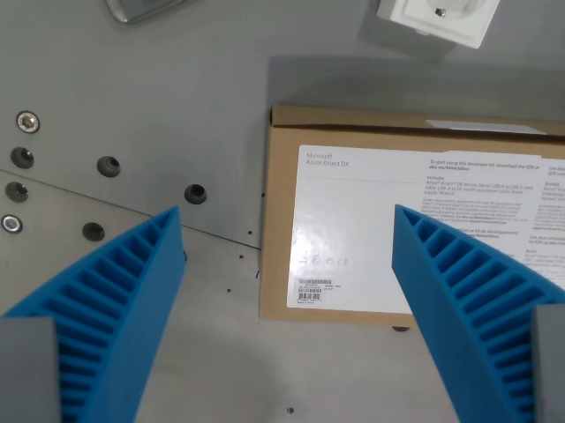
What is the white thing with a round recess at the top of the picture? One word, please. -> Socket
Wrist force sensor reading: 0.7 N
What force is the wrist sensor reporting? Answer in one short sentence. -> The wrist force sensor reads 0.7 N.
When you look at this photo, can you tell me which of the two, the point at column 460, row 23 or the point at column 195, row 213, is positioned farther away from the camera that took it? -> The point at column 195, row 213
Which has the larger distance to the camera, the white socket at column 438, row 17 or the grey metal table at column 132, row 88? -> The grey metal table
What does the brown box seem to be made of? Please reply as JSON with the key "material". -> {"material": "cardboard"}
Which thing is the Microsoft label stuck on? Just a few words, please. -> On the brown box
